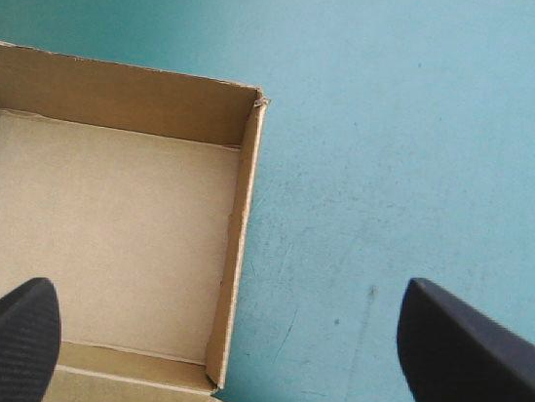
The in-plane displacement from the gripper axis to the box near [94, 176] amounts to 11.0 centimeters left and 6.2 centimeters down.
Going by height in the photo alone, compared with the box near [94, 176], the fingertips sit lower.
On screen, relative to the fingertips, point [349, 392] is lower.
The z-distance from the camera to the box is 40.3 centimeters.
